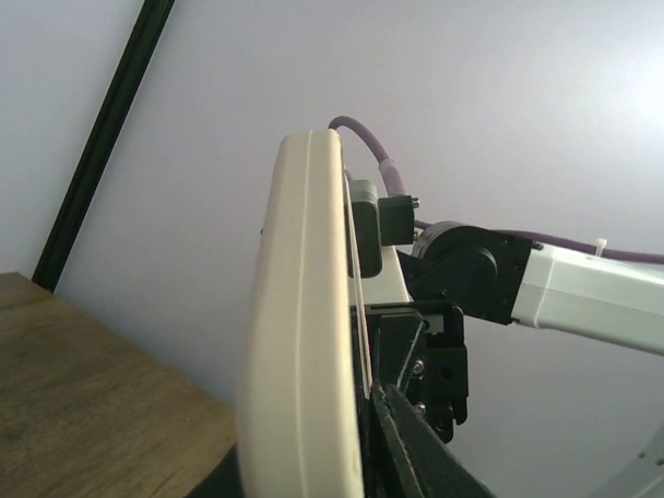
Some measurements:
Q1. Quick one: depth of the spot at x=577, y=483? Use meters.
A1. Roughly 0.606 meters.

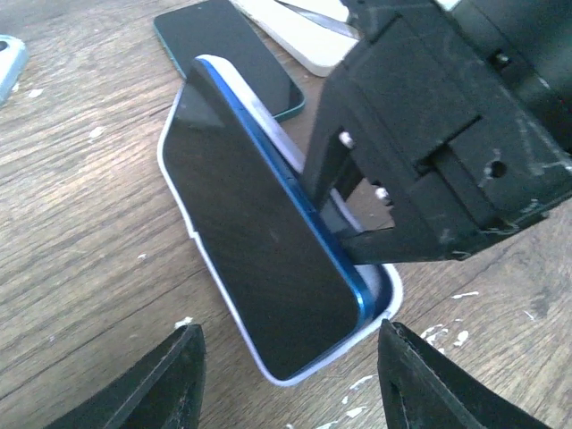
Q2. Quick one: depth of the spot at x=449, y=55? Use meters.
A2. Roughly 0.063 meters.

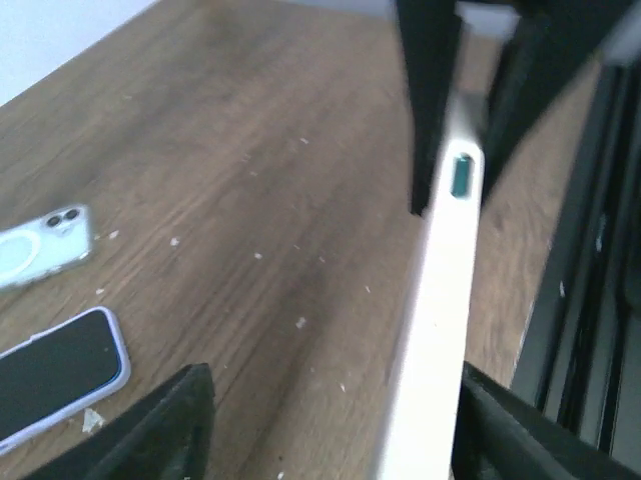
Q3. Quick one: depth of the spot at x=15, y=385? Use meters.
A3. Roughly 0.291 meters.

